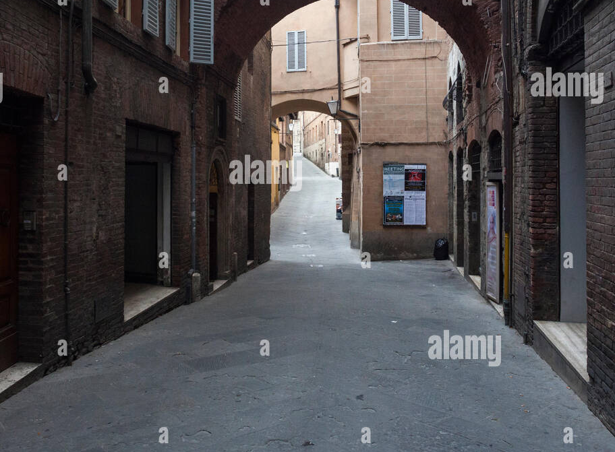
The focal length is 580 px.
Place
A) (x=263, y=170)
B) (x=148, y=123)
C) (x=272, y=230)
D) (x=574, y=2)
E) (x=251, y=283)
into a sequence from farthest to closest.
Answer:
(x=272, y=230) > (x=263, y=170) > (x=251, y=283) > (x=148, y=123) > (x=574, y=2)

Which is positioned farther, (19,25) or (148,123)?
(148,123)

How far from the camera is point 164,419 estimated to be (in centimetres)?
490

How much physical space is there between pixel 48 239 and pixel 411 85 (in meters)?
15.4

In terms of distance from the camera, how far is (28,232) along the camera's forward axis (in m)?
5.85

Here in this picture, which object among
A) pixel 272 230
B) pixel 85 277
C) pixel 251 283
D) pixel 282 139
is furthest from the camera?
pixel 282 139

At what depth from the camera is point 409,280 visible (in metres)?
14.1

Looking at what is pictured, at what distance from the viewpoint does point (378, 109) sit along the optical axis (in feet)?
63.3

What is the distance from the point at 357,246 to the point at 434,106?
18.9 feet

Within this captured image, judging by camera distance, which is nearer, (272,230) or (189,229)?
(189,229)

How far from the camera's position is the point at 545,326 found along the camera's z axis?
24.2ft

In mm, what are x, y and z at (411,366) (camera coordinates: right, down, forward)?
(1157, 1586, 6731)

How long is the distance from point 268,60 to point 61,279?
46.1 feet

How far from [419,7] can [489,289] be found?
6282mm

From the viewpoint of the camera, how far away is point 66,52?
245 inches

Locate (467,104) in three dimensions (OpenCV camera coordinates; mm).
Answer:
(3574, -2731, 13250)

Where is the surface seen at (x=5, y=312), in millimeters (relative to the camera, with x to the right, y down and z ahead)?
(-3054, 880, 5704)

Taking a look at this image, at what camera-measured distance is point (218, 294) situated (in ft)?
38.8

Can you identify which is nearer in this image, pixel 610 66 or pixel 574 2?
pixel 610 66

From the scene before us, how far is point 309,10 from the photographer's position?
22.8m

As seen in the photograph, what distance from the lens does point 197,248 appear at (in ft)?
36.6

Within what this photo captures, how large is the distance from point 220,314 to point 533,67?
593 centimetres

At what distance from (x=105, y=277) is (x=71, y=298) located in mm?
871
